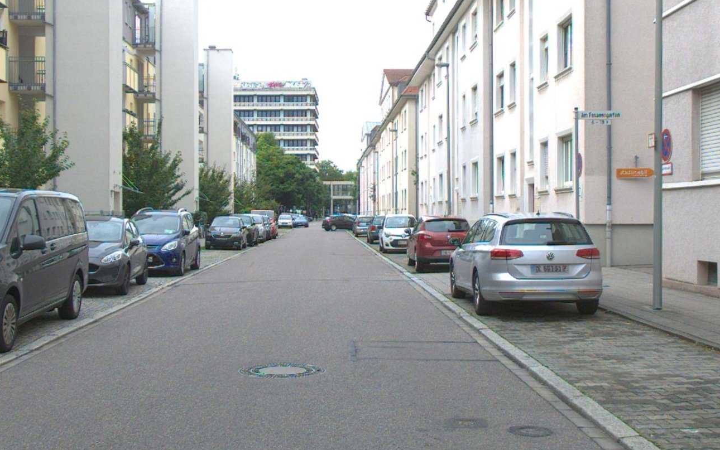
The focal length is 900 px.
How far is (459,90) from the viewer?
138 feet

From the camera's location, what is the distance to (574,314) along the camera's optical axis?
42.9 feet

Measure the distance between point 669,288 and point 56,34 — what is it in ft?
92.2

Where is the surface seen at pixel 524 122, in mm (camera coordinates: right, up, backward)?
(5594, 3318, -30718)

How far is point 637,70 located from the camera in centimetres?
2308

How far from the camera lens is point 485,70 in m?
35.8

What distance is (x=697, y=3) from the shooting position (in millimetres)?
15310

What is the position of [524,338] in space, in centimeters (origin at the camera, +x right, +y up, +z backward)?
(196, -129, -1083)

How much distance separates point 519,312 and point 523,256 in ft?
3.95

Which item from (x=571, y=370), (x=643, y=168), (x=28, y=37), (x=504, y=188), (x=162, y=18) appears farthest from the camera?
(x=162, y=18)

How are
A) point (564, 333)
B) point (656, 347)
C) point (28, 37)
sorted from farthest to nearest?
point (28, 37), point (564, 333), point (656, 347)

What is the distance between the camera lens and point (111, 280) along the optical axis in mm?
17103

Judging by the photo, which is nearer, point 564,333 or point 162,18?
point 564,333

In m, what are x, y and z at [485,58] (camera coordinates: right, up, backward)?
(5.00, 6.32, -35.80)

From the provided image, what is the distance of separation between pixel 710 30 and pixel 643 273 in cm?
685

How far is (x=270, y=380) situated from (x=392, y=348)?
2170mm

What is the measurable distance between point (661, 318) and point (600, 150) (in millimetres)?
11574

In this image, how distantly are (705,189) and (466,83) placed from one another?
25.7m

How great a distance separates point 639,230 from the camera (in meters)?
23.2

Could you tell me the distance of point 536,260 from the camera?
12620 millimetres

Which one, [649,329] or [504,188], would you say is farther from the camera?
[504,188]

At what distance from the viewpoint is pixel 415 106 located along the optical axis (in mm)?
70545

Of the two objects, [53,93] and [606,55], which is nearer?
[606,55]
